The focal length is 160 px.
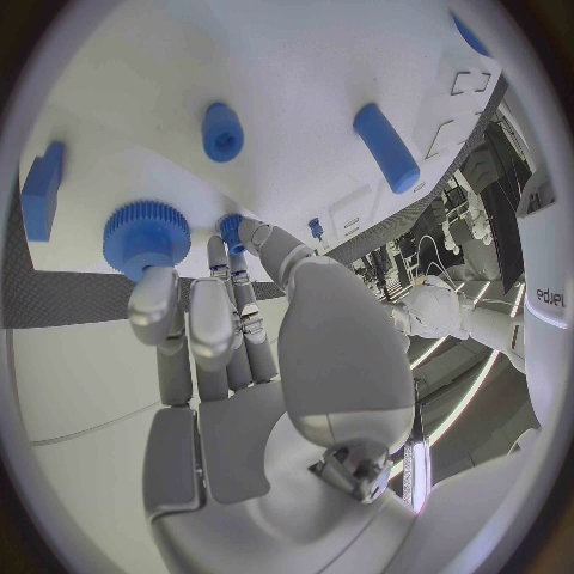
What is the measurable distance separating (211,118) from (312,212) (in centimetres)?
13.8

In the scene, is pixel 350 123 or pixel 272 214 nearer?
pixel 350 123

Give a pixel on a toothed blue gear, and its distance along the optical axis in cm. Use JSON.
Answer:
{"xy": [146, 237], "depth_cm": 7.4}

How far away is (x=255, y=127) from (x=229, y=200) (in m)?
0.05

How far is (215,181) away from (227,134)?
0.04 m

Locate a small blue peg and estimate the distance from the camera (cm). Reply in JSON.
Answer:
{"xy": [231, 225], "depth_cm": 12.1}

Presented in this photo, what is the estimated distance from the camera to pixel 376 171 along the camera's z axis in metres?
0.13

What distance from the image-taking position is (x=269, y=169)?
8.6 cm

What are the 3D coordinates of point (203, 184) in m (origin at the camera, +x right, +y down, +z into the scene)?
(-0.046, -0.049, 0.082)

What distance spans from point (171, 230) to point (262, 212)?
0.235 feet

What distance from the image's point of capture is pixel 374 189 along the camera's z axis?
15.9 cm

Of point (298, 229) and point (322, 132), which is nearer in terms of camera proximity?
point (322, 132)

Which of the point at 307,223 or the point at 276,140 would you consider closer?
the point at 276,140

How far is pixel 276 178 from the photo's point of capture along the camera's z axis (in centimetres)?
9.7

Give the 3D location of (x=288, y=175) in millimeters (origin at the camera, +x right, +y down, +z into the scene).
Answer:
(5, -59, 97)

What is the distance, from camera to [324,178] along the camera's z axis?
0.379ft

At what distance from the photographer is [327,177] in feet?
0.38

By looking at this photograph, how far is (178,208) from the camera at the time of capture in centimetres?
8.7

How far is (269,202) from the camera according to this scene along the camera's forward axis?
121 millimetres
